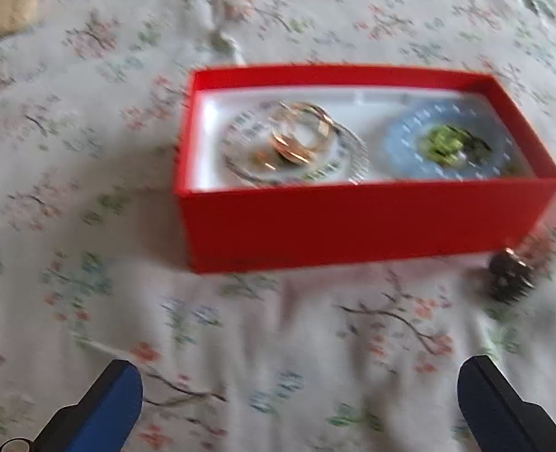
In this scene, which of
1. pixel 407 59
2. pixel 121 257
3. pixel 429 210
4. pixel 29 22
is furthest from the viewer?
pixel 29 22

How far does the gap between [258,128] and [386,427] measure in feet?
0.50

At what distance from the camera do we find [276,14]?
0.32m

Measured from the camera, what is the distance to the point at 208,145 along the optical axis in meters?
0.19

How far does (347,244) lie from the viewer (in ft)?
0.60

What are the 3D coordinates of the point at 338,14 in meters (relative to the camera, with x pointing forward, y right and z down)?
(0.332, 0.052, -0.191)

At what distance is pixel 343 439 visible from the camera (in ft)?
0.48

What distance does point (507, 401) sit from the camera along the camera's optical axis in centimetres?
7.8

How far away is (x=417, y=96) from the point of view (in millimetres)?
217

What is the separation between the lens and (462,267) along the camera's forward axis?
192 mm

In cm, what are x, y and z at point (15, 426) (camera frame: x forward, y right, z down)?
(14.1, -12.1, 8.9)

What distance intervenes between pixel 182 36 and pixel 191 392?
29.1cm

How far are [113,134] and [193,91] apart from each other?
0.273ft

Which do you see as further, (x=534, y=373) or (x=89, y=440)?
(x=534, y=373)

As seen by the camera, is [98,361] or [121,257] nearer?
[98,361]

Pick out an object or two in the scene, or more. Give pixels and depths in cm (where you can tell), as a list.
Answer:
- open rectangular red cardboard box (358, 222): 17.1 cm
- white floral-print cover (302, 396): 15.8 cm
- clear round disc (250, 139)
- pale blue round disc (451, 147): 19.1 cm

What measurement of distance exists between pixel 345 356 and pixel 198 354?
6.3cm

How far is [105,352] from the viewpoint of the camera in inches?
6.41
